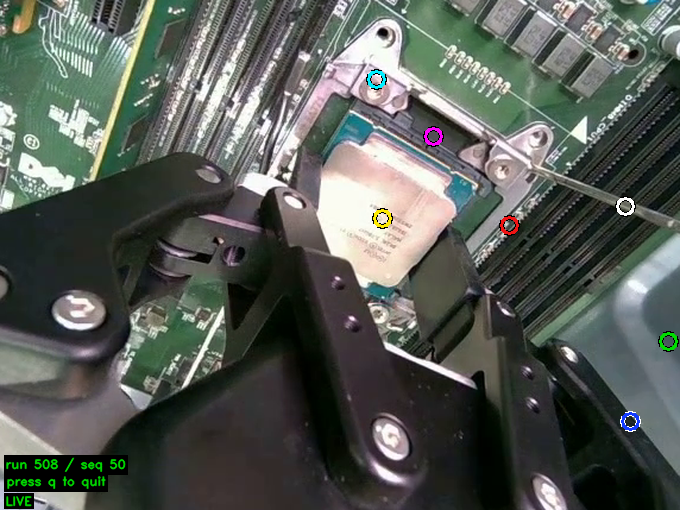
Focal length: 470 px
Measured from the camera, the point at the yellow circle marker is 151 millimeters away.
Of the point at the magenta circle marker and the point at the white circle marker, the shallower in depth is the point at the white circle marker.
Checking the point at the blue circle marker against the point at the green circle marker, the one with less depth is the point at the blue circle marker.
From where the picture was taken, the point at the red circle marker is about 162 millimeters away.
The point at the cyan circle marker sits 130 millimeters from the camera.
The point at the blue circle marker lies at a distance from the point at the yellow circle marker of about 85 millimeters.
